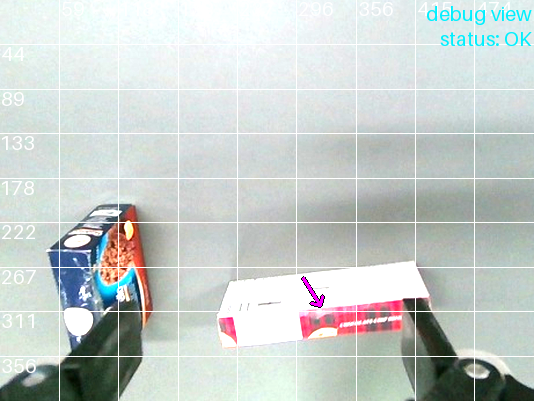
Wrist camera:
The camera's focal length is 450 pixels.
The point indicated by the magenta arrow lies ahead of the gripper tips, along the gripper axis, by 311 millimeters.
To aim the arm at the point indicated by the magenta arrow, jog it 36 millimeters to the right and 166 millimeters down.
